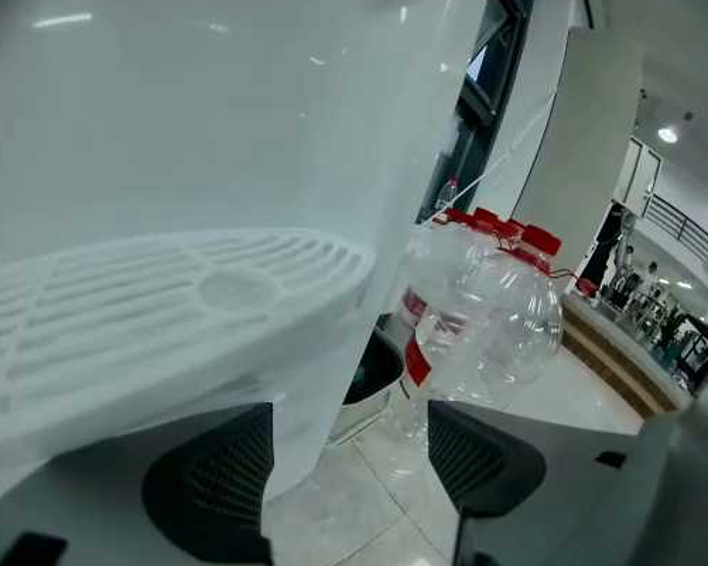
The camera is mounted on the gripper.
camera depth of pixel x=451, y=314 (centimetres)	33.6
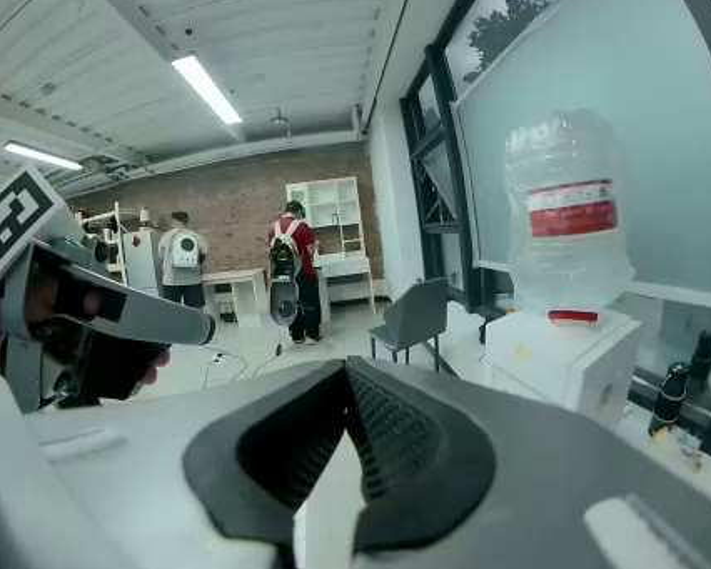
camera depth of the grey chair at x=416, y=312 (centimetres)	120.7
